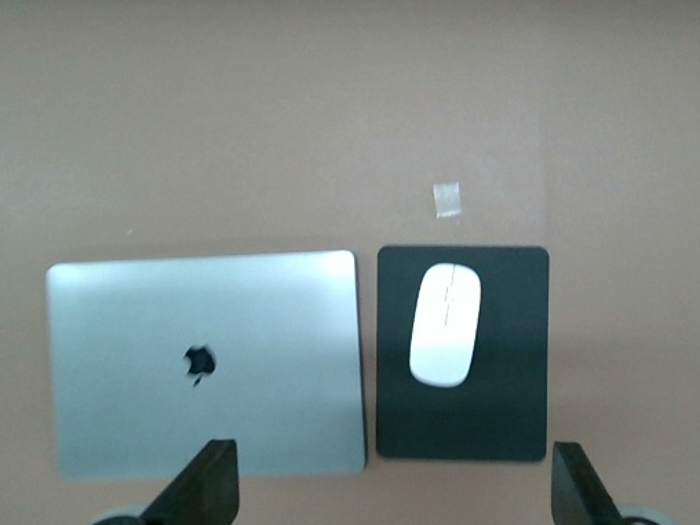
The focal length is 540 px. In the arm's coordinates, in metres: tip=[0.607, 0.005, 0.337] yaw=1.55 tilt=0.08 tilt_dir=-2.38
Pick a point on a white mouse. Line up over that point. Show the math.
White mouse: at (448, 301)
Where the gripper would land: (440, 306)
Error right in the picture ≈ 0.008 m
Error up in the picture ≈ 0.005 m
Picture right, in the arm's axes = (cos(yaw), sin(yaw)) = (cos(1.55), sin(1.55)) = (0.021, 1.000)
Picture up, in the arm's axes = (-sin(yaw), cos(yaw)) = (-1.000, 0.021)
Move = error right × picture right + error up × picture up = 0.008 × (0.021, 1.000) + 0.005 × (-1.000, 0.021) = (-0.005, 0.008) m
Target = tip + move = (0.607, 0.005) + (-0.005, 0.008) = (0.602, 0.013) m
Distance to move = √((-0.005)² + 0.008²) = 0.009 m
Already lined up (within 0.02 m)? 0.009 < 0.02, so yes
